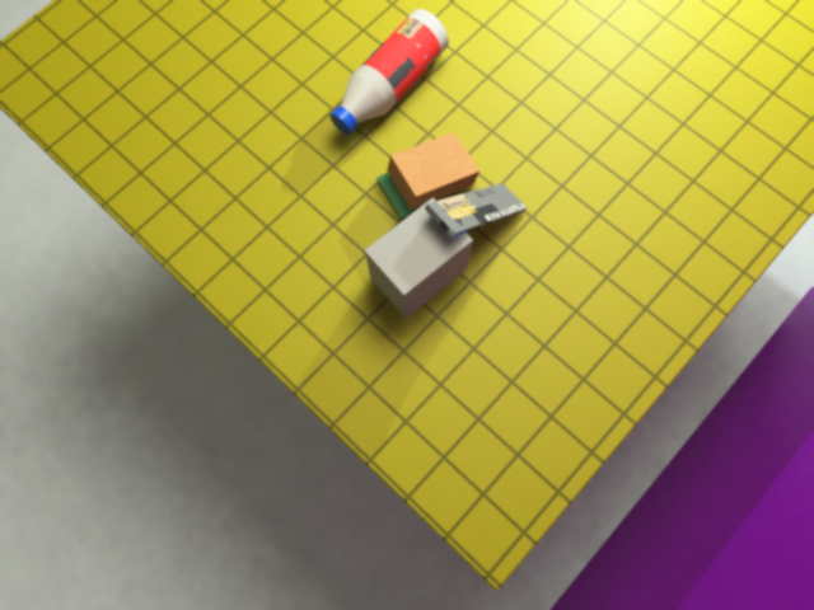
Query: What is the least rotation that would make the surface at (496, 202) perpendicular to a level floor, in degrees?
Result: 49°
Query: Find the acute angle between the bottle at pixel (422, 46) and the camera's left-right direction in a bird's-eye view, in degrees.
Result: 51°
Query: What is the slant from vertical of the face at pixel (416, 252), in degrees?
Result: 90°
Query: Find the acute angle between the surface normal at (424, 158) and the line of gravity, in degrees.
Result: 12°
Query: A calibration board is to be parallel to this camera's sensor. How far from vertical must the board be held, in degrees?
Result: 72°
